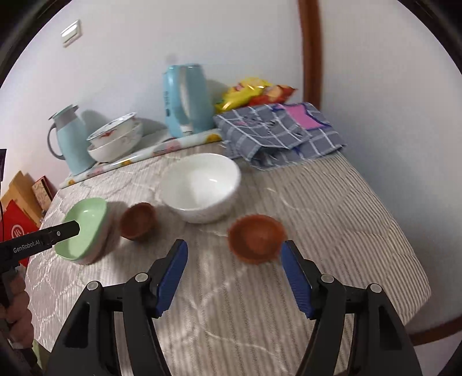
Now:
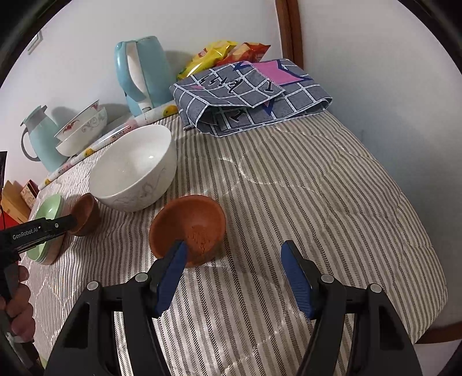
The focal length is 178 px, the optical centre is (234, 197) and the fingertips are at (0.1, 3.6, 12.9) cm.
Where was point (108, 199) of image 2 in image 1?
[189, 210]
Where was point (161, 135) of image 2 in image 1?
[225, 164]
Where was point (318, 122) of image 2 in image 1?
[334, 164]
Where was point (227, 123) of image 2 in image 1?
[268, 159]
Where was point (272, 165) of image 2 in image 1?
[303, 195]
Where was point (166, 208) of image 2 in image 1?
[234, 224]
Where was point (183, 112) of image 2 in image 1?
[230, 144]
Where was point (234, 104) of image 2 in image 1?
[275, 144]
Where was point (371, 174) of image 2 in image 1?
[371, 205]
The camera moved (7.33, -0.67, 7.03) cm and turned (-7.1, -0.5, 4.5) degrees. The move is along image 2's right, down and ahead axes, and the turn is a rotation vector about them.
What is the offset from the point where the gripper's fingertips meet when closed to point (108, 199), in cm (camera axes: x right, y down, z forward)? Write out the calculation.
Same point in image 1: (189, 210)
Lens distortion: too large to triangulate
Depth by eye ≈ 14.6 cm
Right of the camera ≈ -12.6 cm
Down from the camera ≈ 0.2 cm
Offset = (right, down, depth) − fingertips = (-12.6, 0.2, 14.6) − (0.1, 3.6, 12.9) = (-12.7, -3.4, 1.7) cm
Would the fingertips close on that exact spot? no
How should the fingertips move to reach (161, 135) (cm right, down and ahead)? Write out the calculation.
Same point in image 1: (225, 164)
Lens distortion: too large to triangulate
Depth by eye ≈ 20.4 cm
Right of the camera ≈ -9.3 cm
Down from the camera ≈ -7.9 cm
Offset = (right, down, depth) − fingertips = (-9.3, -7.9, 20.4) − (0.1, 3.6, 12.9) = (-9.4, -11.5, 7.5) cm
Would the fingertips close on that exact spot? no
